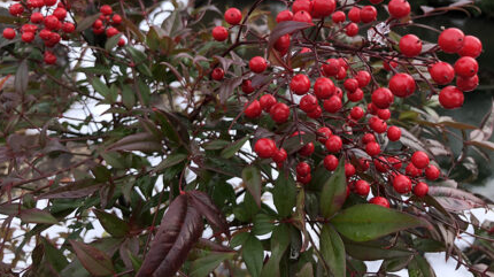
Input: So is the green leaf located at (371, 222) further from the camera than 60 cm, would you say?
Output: No.
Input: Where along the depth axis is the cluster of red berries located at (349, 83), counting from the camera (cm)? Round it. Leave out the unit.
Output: 36
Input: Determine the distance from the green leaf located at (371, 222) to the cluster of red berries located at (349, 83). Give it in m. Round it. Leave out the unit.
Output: 0.09
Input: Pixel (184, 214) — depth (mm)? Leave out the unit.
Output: 333
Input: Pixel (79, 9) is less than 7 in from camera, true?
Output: No.
